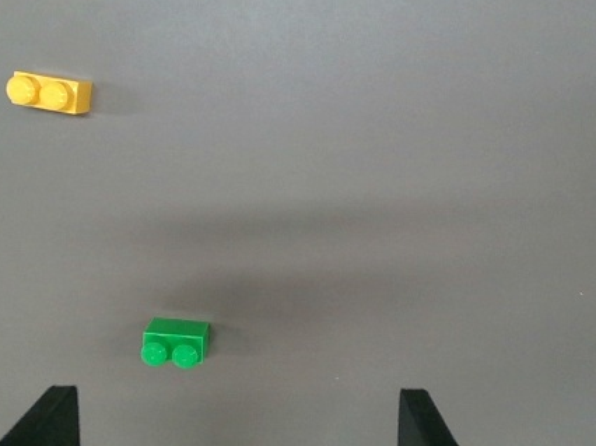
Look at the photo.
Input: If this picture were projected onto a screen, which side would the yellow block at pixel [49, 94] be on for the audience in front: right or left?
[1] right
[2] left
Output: 2
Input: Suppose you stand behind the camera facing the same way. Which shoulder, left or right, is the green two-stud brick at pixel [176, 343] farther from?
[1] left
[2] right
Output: 2
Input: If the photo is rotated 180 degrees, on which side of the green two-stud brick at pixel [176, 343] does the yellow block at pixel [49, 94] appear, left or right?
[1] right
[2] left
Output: 1
